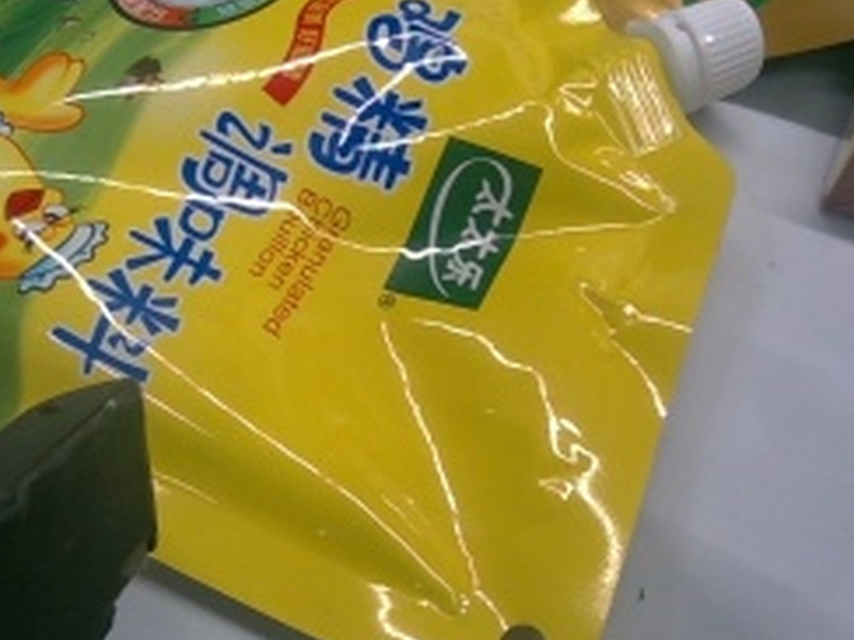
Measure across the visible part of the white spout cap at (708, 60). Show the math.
Actual span ≈ 1.9 cm
Opposite edges: (686, 10), (724, 96)
Apparent span = √((724 - 686)² + (96 - 10)²) = 94 px
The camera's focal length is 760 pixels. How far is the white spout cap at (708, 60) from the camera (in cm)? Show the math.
Depth = focal length × actual span / apparent span = 760 × 1.9 / 94 = 15.4 cm
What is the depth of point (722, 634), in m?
0.12
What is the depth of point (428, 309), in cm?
13.6
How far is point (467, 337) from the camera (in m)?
0.13
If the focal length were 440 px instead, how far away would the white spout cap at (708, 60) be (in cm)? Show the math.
Depth = focal length × actual span / apparent span = 440 × 1.9 / 94 = 8.9 cm
